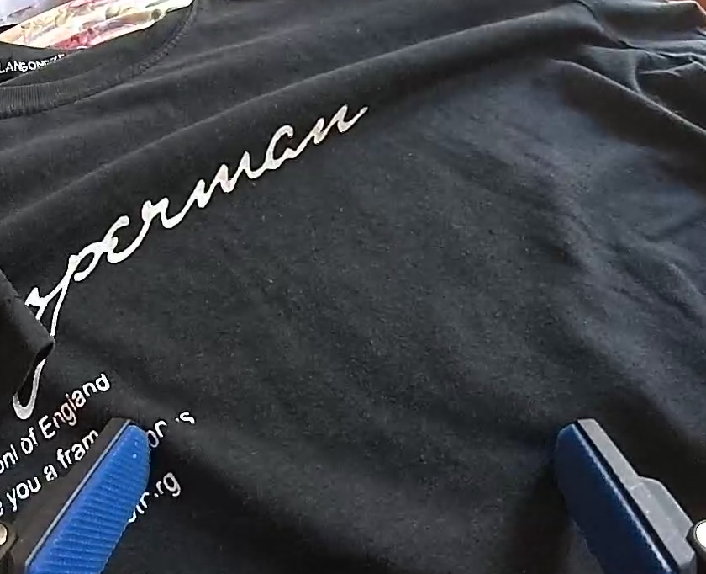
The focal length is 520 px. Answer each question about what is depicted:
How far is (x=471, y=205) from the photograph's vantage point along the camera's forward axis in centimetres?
15.3

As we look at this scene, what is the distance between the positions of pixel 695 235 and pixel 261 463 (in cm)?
15.2

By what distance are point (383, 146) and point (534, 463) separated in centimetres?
11.0

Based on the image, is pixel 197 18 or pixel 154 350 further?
pixel 197 18

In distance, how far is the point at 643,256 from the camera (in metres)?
0.142

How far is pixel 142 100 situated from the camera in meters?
0.179

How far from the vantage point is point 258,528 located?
0.098 metres

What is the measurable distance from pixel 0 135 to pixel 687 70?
0.956ft

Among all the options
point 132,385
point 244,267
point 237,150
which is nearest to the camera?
point 132,385

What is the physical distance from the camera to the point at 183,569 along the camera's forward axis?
0.092 metres

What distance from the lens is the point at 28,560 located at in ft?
0.196

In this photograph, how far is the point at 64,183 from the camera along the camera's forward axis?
0.494 ft

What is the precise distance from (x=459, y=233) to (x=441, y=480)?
0.071 m

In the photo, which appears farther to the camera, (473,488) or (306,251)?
(306,251)

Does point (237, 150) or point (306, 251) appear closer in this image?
point (306, 251)

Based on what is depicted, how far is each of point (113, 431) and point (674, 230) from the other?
17.3 cm

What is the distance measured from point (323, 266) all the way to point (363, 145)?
53mm

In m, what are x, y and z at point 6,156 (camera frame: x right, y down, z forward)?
(-0.120, -0.046, 0.147)

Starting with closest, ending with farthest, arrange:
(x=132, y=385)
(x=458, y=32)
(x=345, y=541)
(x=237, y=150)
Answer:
(x=345, y=541) < (x=132, y=385) < (x=237, y=150) < (x=458, y=32)

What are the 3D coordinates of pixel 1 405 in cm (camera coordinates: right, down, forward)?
(-9.2, 3.1, 11.0)

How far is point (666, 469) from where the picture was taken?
0.338ft

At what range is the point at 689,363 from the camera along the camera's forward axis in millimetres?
119

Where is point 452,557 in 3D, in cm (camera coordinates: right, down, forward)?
(2.0, 5.4, 9.3)
